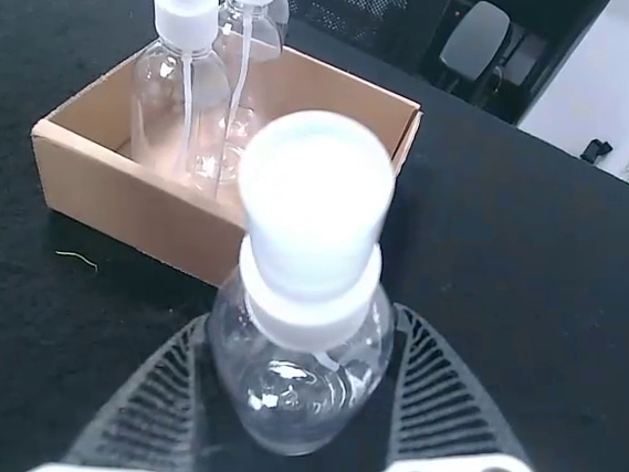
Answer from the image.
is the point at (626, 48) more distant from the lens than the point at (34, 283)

yes

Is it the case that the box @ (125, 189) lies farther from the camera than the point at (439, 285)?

no

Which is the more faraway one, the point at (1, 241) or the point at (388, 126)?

the point at (388, 126)

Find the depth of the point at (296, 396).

4.3 inches

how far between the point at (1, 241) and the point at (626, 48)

59.3 inches

